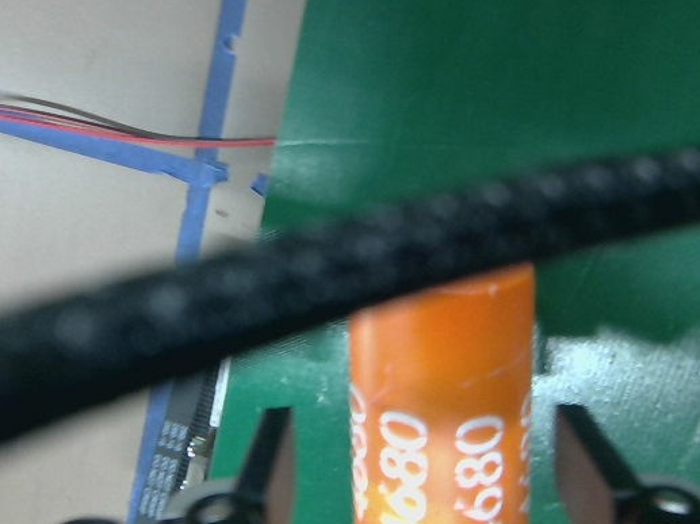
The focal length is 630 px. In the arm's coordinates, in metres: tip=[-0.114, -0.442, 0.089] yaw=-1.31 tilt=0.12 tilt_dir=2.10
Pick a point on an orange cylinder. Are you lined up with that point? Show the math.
Orange cylinder: at (442, 354)
Where the gripper would land: (420, 436)
Gap right in the picture ≈ 0.005 m
Gap up in the picture ≈ 0.028 m
Picture right, in the arm's axes = (cos(yaw), sin(yaw)) = (cos(-1.31), sin(-1.31)) = (0.258, -0.966)
Picture up, in the arm's axes = (-sin(yaw), cos(yaw)) = (0.966, 0.258)
Move = gap right · picture right + gap up · picture up = 0.005 · (0.258, -0.966) + 0.028 · (0.966, 0.258) = (0.028, 0.002) m
Goal = tip + move = (-0.114, -0.442) + (0.028, 0.002) = (-0.086, -0.440) m
Distance to move = √(0.028² + 0.002²) = 0.028 m
Lined up (within 0.02 m)? 0.028 ≥ 0.02, so no
